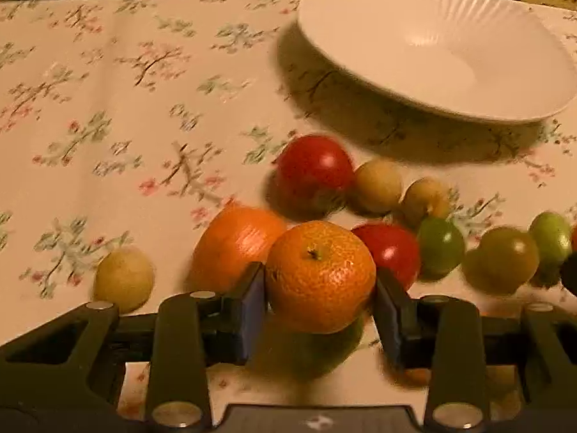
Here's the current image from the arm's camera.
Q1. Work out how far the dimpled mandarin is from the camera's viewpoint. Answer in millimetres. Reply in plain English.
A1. Maybe 137 millimeters.

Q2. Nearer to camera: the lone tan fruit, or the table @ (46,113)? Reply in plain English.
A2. That's the lone tan fruit.

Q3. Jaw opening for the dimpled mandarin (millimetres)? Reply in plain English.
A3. Approximately 34 millimeters.

